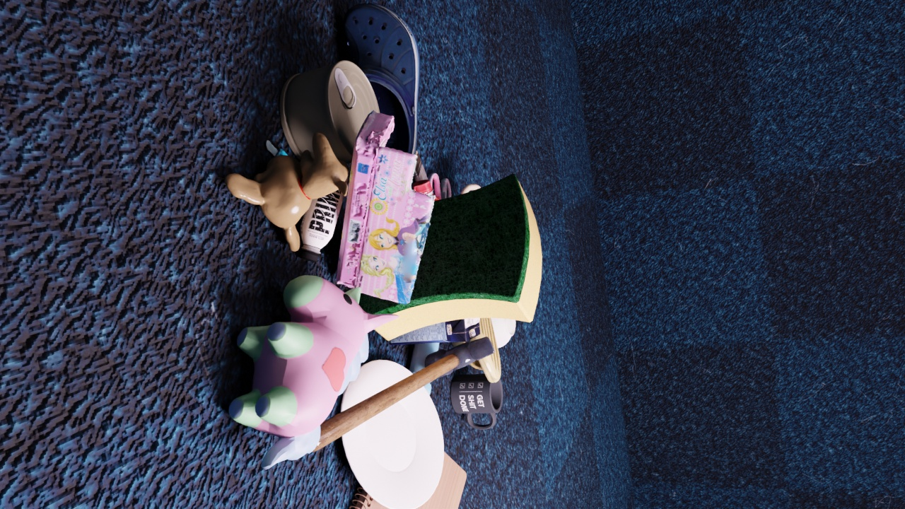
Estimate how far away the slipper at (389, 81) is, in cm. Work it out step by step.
Edges: (350, 8), (415, 152)
Actual size parallel to the image plane ~ 22.7 cm
Size in the image = sqrt((415 - 350)**2 + (152 - 8)**2) = 158 px
Focal length ~ 650 px
Distance from the camera = focal length * actual size / size in the image = 650 * 22.7 / 158 = 93.4 cm
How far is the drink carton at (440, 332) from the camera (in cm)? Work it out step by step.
Edges: (389, 341), (479, 331)
Actual size parallel to the image plane ~ 13.8 cm
Size in the image = sqrt((479 - 389)**2 + (341 - 331)**2) = 91 px
Distance from the camera = focal length * actual size / size in the image = 650 * 13.8 / 91 = 98.6 cm
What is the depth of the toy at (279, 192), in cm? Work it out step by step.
Edges: (329, 143), (262, 212)
Actual size parallel to the image plane ~ 10.9 cm
Size in the image = sqrt((329 - 262)**2 + (212 - 143)**2) = 96 px
Distance from the camera = focal length * actual size / size in the image = 650 * 10.9 / 96 = 73.8 cm
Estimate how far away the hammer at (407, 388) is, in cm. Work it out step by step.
Edges: (320, 434), (489, 338)
Actual size parallel to the image plane ~ 26.2 cm
Size in the image = sqrt((489 - 320)**2 + (434 - 338)**2) = 194 px
Distance from the camera = focal length * actual size / size in the image = 650 * 26.2 / 194 = 87.8 cm
